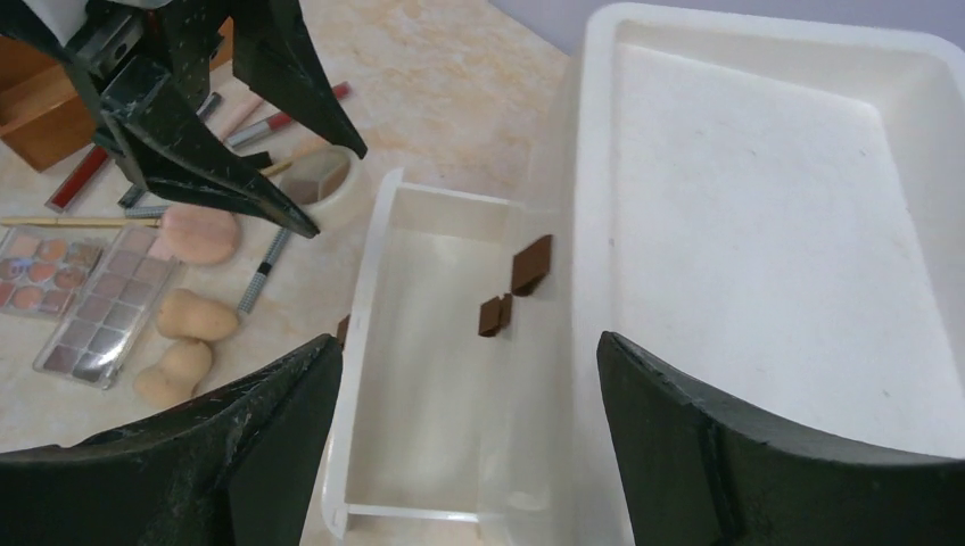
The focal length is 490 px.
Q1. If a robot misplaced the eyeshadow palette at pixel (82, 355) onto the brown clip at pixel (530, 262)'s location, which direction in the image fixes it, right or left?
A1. Left.

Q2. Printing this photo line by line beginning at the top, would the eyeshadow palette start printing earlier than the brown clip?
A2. No.

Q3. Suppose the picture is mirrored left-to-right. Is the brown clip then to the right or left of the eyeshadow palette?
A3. Left.

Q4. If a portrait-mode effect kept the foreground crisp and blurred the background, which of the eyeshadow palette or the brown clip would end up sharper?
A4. The brown clip.

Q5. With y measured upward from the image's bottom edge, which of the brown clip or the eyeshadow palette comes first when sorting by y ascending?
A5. The eyeshadow palette.

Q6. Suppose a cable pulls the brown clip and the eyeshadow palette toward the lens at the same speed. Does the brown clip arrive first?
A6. Yes.

